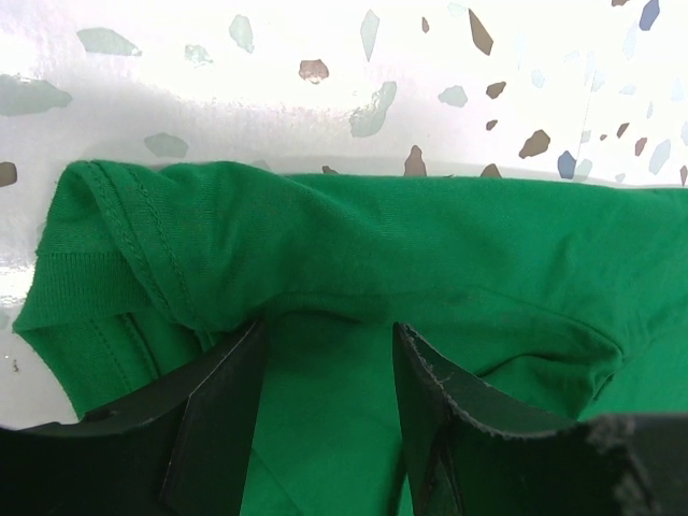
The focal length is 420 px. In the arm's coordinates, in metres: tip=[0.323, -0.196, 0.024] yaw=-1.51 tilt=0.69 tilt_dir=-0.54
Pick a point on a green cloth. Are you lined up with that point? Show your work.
Green cloth: at (548, 287)
Spot straight below the gripper: (320, 322)
Error right in the image ≈ 0.116 m
Error up in the image ≈ -0.003 m
Image right, in the arm's axes = (cos(yaw), sin(yaw)) = (cos(-1.51), sin(-1.51)) = (0.061, -0.998)
Image up, in the arm's axes = (-sin(yaw), cos(yaw)) = (0.998, 0.061)
Move = error right × image right + error up × image up = 0.116 × (0.061, -0.998) + (-0.003) × (0.998, 0.061) = (0.004, -0.116) m
New position = tip + move = (0.323, -0.196) + (0.004, -0.116) = (0.327, -0.312) m
Distance to move = √(0.004² + (-0.116)²) = 0.116 m
Lined up (within 0.02 m)? 0.116 ≥ 0.02, so no
